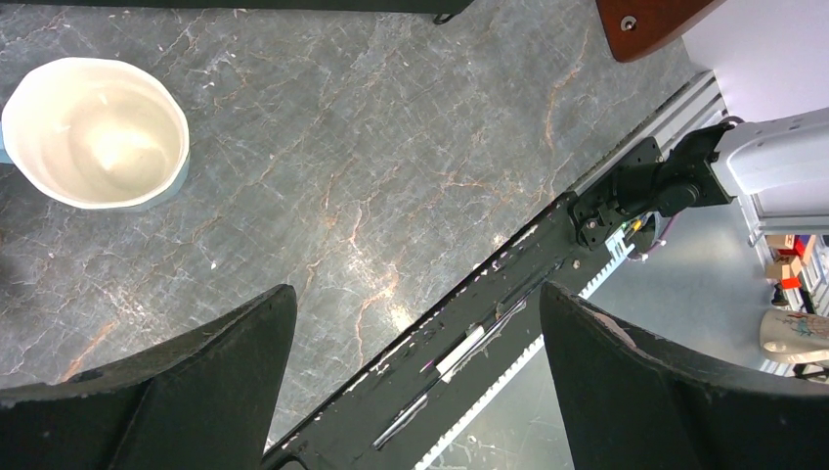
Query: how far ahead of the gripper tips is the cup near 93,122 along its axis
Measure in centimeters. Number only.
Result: 16.6
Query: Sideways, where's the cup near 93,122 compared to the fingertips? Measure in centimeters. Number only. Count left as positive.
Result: 22.4
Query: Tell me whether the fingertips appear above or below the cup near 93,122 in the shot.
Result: below
